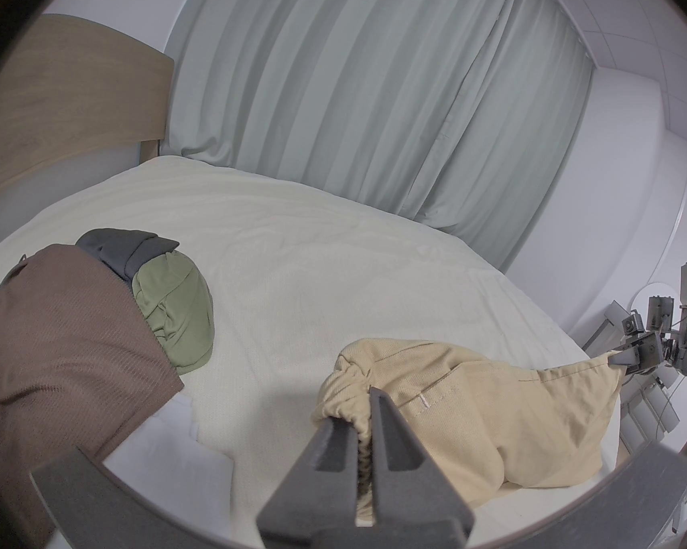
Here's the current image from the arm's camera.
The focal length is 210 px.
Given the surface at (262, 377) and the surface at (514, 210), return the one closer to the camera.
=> The surface at (262, 377) is the nearer one.
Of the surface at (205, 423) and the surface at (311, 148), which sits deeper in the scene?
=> The surface at (311, 148) lies farther out.
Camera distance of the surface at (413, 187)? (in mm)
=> About 1169 mm from the camera.
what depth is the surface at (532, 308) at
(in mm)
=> Depth: 712 mm.
